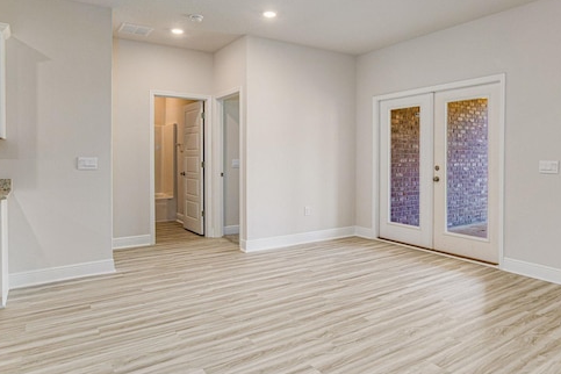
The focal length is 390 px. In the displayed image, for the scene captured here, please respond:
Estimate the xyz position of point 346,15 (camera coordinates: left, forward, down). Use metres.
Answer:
(-0.75, 4.25, -1.94)

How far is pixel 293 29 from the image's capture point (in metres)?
4.77

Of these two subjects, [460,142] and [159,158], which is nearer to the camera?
[460,142]

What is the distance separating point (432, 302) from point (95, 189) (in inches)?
137

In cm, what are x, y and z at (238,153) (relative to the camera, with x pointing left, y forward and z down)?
(67, 635, -55)

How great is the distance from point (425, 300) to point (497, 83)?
254cm

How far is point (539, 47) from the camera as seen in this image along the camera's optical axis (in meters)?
3.68

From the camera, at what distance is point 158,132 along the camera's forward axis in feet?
26.3

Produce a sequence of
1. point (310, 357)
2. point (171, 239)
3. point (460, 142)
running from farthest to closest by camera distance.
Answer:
point (171, 239)
point (460, 142)
point (310, 357)

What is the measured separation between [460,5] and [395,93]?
1616 millimetres

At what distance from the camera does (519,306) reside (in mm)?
3150

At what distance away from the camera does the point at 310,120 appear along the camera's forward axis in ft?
18.4

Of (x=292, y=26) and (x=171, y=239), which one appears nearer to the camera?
(x=292, y=26)

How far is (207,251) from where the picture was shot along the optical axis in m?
5.22

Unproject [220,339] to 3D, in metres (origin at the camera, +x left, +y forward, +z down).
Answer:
(0.40, 2.72, 1.03)

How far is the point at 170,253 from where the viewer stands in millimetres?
5112

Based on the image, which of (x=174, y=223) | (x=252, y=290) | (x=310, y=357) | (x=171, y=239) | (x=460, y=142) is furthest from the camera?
(x=174, y=223)

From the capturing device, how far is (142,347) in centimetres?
264

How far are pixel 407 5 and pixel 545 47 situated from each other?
1432 millimetres

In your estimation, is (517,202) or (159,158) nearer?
(517,202)

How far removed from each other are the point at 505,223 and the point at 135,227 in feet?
15.4

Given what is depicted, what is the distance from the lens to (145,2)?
13.2 ft

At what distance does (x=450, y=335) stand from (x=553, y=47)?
2.97m
